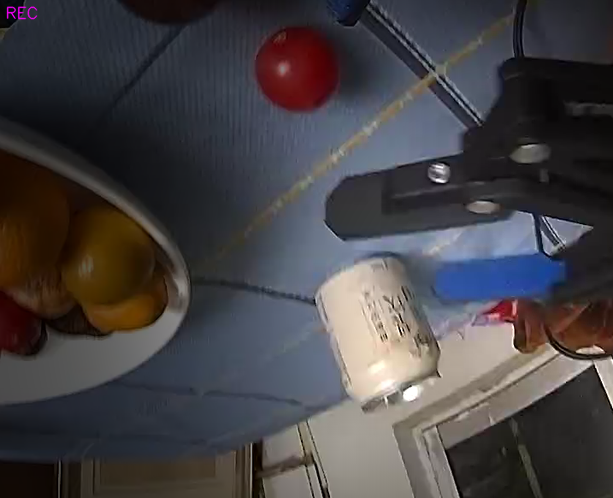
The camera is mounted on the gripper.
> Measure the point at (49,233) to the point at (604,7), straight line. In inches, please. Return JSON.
{"estimate_in": 10.8}
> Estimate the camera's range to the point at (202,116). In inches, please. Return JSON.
{"estimate_in": 7.7}
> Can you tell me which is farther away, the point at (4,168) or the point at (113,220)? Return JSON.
{"estimate": "point at (113,220)"}
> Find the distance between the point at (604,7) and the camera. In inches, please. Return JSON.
{"estimate_in": 8.7}
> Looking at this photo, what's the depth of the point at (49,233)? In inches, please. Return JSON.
{"estimate_in": 6.1}
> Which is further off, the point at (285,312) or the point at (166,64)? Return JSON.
{"estimate": "point at (285,312)"}
